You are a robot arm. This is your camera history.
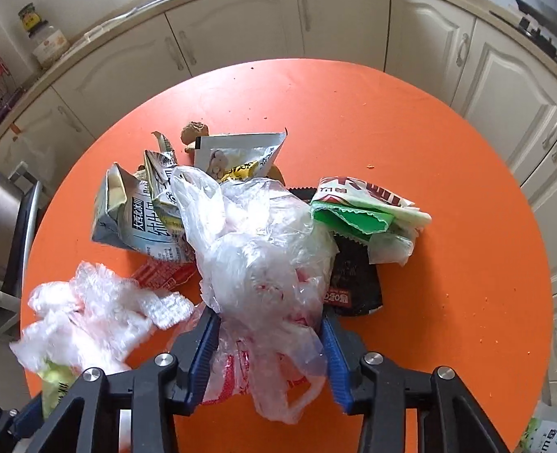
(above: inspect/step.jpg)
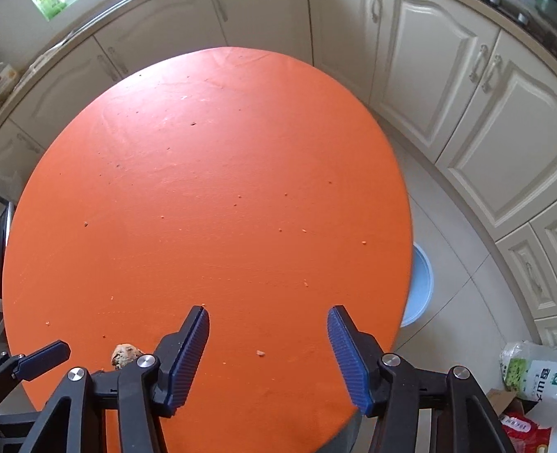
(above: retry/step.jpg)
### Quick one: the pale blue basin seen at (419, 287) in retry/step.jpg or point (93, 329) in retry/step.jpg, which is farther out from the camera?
The pale blue basin seen at (419, 287) in retry/step.jpg is further.

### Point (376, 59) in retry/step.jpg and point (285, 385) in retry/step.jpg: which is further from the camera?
It would be point (376, 59) in retry/step.jpg.

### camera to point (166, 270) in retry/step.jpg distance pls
About 6.8 in from the camera.

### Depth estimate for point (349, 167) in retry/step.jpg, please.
Depth: 7.3 in.

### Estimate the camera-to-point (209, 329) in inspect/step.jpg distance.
Roughly 3.4 in.

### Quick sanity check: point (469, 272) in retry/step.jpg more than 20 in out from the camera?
yes

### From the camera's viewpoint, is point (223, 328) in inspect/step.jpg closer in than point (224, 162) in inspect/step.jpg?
yes

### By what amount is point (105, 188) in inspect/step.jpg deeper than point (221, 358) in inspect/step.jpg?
My estimate is 1.5 in.

